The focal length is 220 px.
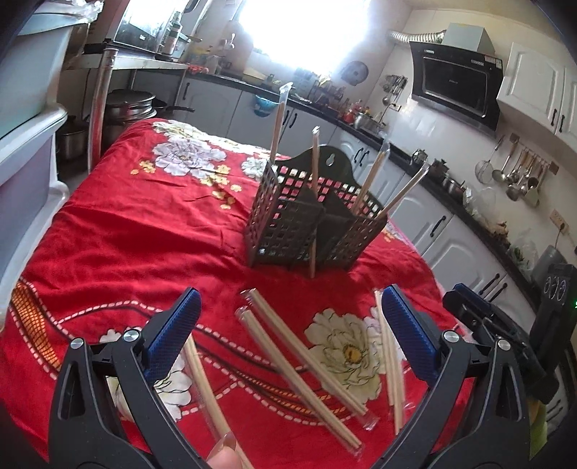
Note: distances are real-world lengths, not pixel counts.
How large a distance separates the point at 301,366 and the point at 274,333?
45mm

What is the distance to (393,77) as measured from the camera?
1.74m

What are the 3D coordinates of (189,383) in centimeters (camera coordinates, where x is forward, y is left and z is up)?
(14.0, 8.2, -12.8)

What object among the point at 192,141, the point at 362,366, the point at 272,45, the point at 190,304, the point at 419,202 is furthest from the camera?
the point at 272,45

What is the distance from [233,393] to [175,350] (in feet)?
0.39

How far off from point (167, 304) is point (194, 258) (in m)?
0.07

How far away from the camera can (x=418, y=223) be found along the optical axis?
101.2 cm

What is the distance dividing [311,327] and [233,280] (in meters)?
0.11

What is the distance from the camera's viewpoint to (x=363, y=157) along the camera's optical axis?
1412 mm

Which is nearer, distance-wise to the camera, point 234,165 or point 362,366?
point 362,366

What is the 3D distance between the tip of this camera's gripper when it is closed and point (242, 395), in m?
0.12

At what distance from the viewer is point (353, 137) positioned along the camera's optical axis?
1513 mm

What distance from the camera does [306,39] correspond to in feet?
5.15

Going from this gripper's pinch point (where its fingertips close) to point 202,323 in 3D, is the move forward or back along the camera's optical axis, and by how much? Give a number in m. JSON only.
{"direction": "forward", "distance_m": 0.064}

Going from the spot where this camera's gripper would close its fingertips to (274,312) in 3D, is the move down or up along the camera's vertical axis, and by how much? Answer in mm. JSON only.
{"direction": "down", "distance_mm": 56}

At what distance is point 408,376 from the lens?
0.718ft

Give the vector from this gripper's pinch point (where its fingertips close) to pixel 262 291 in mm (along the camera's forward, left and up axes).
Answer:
(125, 29, -37)

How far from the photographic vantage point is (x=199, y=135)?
21.03 inches

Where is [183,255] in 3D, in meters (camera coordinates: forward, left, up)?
(0.243, 0.124, -0.030)

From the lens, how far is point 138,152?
1.192ft

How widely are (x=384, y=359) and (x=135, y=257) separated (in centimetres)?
33.4

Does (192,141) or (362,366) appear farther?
(192,141)

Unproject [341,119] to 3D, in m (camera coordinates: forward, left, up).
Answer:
(1.929, -0.519, 1.070)

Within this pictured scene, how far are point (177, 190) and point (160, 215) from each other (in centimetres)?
7.5

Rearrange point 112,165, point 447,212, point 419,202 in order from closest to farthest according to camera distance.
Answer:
point 112,165, point 447,212, point 419,202

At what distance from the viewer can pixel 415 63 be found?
49.56 inches

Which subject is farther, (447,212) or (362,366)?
(447,212)
